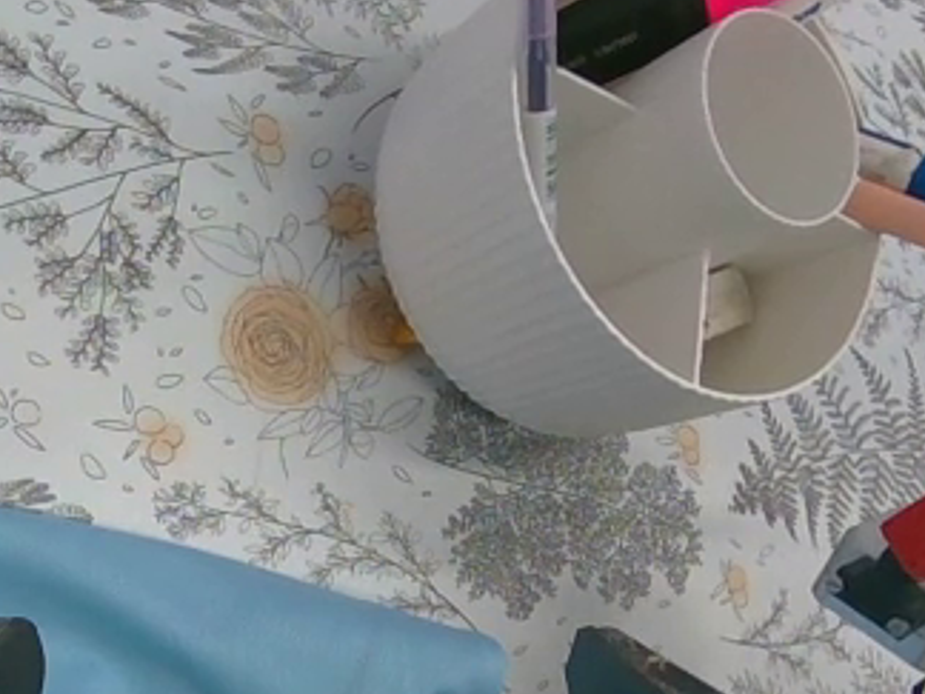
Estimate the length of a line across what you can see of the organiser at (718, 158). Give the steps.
Physical size: about 16.2 cm
Edge pixels: (377, 189), (879, 247)
Size in pixels = sqrt((879 - 377)^2 + (247 - 189)^2) = 505 px
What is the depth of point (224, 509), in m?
0.343
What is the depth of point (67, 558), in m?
0.300
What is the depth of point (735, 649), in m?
0.438
